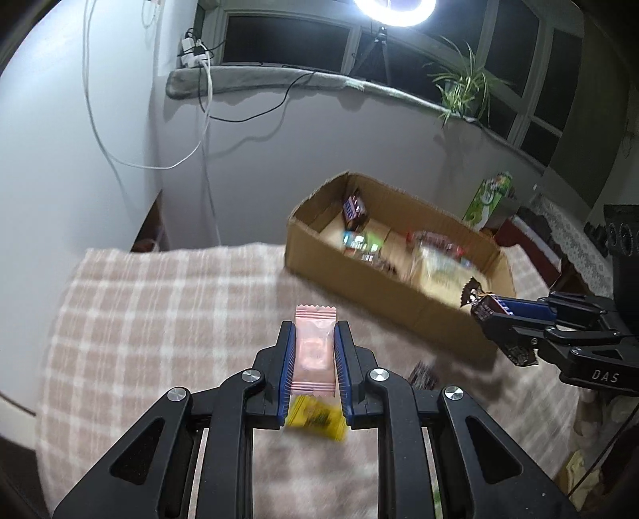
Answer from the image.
How far into the scene is the point at <339, 264>, counting from the camera, in cm? Answer: 22.0
Could you estimate how far the point at <235, 193> is from the camera, in cm? Answer: 64.5
What's the depth of the point at <508, 195> in this frame, in cm? Answer: 73.0
Which is closer to where the photo was taken from, the point at <157, 113> or the point at <213, 282>? Answer: point at <213, 282>
Give the range difference of the point at <334, 144> relative to the point at <296, 113>. Answer in cm. Answer: 8.0
